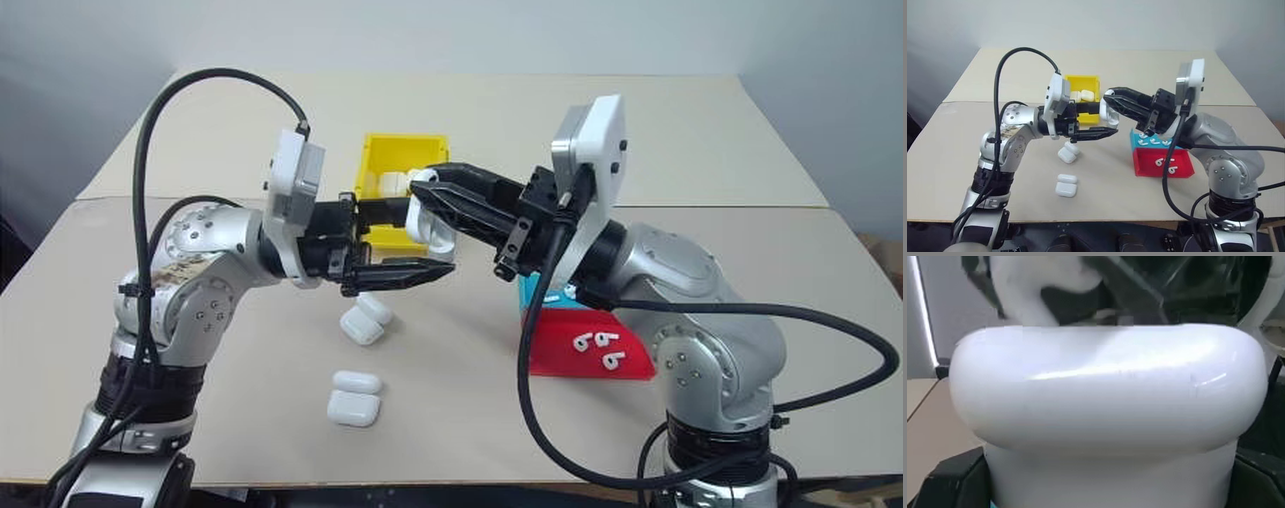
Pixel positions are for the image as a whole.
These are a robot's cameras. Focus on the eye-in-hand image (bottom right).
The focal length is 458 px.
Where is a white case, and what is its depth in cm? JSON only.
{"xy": [1106, 420], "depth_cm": 7.1}
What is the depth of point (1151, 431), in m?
0.071
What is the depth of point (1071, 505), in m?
0.089
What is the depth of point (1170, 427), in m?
0.070
